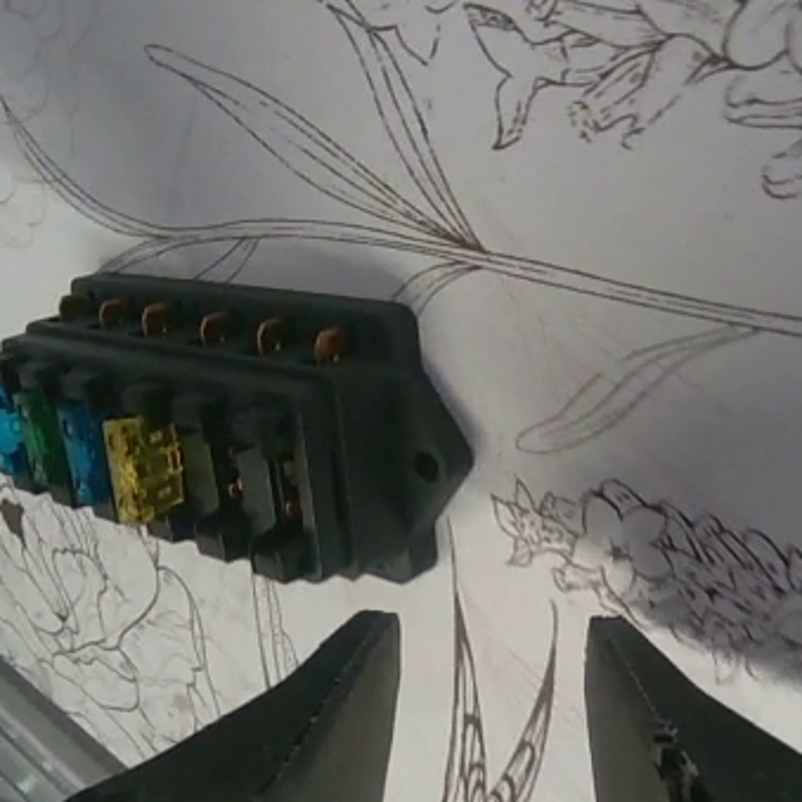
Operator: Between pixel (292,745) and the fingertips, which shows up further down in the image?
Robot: Pixel (292,745).
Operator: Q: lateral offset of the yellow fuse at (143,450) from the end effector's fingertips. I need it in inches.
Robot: Left by 2.3 in.
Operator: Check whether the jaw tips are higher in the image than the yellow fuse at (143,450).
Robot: No.
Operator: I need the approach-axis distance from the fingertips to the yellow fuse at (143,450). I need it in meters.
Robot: 0.033 m.
